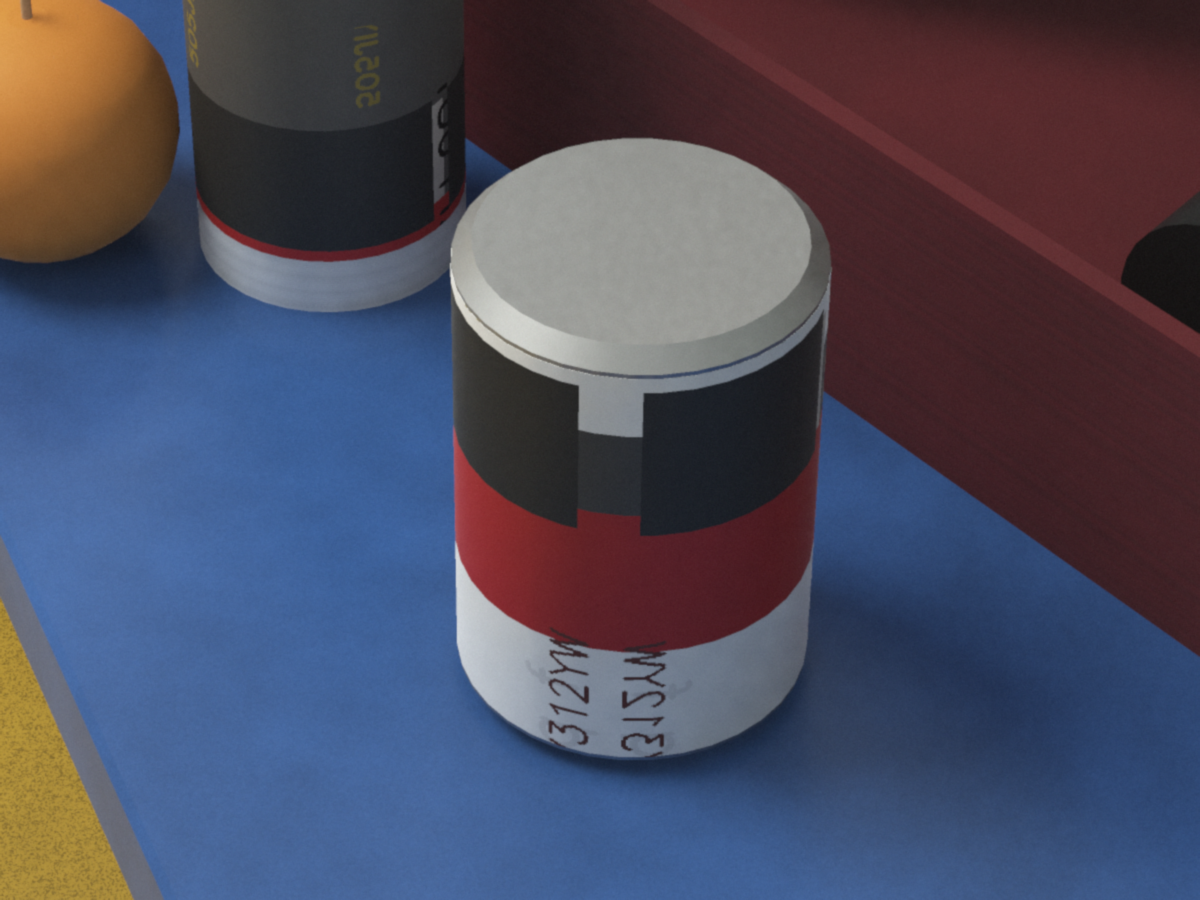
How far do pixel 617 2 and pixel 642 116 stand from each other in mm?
28

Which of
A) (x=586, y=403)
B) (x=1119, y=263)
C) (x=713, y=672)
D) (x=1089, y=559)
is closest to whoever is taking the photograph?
(x=586, y=403)

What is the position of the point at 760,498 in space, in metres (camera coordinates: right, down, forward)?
(0.031, 0.009, 0.736)

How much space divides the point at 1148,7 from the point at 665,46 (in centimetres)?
18.2

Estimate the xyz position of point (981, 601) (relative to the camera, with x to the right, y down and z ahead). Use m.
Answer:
(0.082, 0.033, 0.815)

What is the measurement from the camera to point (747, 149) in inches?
33.48

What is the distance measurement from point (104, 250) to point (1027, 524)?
0.772 ft

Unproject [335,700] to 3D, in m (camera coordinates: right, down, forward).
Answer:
(-0.055, 0.052, 0.789)

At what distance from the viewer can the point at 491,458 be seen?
2.416 ft

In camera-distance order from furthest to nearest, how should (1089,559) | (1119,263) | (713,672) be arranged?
1. (1119,263)
2. (1089,559)
3. (713,672)

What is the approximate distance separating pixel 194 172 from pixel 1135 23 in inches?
9.76

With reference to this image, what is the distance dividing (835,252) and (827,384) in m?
0.038

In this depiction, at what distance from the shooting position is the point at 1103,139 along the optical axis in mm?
940

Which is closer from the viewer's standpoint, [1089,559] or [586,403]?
[586,403]

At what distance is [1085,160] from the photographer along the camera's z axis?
0.933m

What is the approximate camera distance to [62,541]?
2.710ft

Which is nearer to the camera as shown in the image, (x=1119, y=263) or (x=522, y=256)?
(x=522, y=256)

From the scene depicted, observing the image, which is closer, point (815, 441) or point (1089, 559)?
point (815, 441)

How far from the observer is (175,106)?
890mm

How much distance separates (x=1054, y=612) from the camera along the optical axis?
0.812 metres

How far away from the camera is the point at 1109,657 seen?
0.802 m

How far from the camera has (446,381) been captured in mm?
869

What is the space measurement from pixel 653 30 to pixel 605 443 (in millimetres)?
171
